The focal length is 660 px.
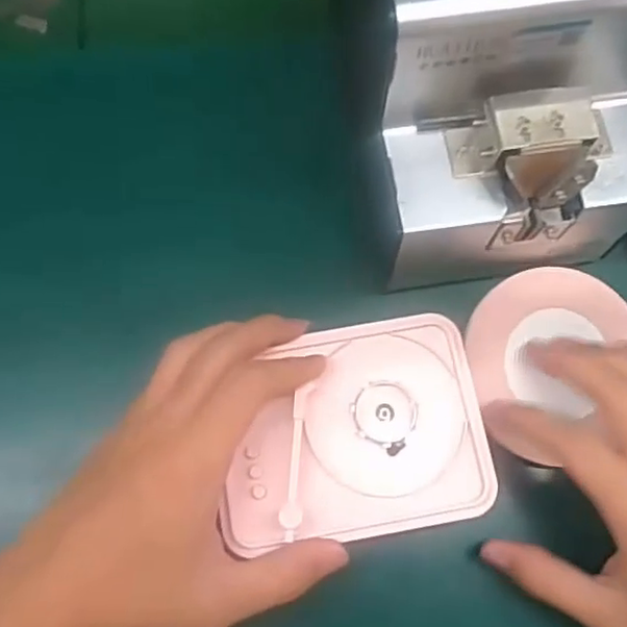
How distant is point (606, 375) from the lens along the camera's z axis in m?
0.307

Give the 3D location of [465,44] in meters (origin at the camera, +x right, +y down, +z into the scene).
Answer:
(0.061, -0.108, 0.264)

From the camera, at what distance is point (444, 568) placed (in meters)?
0.332

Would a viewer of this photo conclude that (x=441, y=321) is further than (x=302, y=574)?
Yes

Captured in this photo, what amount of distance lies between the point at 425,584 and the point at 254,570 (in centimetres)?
9.9

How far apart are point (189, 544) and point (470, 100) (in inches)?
9.15

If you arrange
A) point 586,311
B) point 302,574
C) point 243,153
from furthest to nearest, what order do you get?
1. point 243,153
2. point 586,311
3. point 302,574

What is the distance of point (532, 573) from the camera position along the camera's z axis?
12.06 inches

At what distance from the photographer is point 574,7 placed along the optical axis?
259 mm

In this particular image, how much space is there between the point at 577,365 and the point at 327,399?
121 mm

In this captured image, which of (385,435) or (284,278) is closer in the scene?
(385,435)

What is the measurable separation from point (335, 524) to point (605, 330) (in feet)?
0.580

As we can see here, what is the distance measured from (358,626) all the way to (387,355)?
0.440ft

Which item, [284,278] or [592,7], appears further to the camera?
[284,278]

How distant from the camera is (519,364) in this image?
13.31 inches

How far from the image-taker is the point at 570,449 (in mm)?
295

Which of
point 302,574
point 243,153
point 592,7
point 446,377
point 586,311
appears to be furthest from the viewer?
point 243,153

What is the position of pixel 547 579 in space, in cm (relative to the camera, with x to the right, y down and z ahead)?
(10.7, 12.2, 30.3)

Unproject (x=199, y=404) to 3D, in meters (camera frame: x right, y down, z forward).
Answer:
(-0.049, 0.039, 0.282)

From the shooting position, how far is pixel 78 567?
266 mm

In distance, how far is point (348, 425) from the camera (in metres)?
0.310

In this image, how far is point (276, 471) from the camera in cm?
30.2
